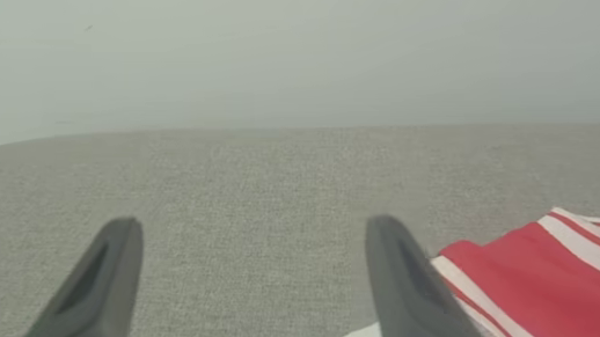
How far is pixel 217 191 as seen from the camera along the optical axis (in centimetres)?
35.8

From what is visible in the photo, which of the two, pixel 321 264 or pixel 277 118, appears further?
pixel 277 118

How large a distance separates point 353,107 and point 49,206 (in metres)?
0.34

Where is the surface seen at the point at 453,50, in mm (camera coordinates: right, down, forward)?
(148, -115, 569)

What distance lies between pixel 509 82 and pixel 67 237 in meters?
0.45

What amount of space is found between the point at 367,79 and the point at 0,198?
14.39 inches

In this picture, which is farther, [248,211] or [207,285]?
[248,211]

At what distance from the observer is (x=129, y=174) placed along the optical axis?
39.0cm

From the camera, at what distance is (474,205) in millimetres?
324

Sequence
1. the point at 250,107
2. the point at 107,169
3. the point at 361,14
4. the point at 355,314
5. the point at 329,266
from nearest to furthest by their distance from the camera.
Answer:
the point at 355,314 → the point at 329,266 → the point at 107,169 → the point at 361,14 → the point at 250,107

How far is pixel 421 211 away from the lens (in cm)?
32.2

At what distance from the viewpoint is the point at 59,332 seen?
74mm

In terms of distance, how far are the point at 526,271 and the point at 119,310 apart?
0.717 feet

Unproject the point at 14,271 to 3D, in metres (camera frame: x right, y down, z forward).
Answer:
(-0.157, 0.056, 0.300)

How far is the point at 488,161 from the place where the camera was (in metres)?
0.37

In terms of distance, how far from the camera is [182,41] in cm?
59.1

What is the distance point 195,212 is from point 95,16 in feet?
1.13

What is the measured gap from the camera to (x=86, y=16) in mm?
588

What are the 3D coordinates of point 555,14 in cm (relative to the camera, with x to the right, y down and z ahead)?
(23.6, -14.3, 54.4)

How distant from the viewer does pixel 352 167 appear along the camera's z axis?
0.38 metres

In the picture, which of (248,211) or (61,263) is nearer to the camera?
(61,263)

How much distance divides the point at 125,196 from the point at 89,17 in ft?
1.00

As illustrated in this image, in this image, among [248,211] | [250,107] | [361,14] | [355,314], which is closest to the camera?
[355,314]
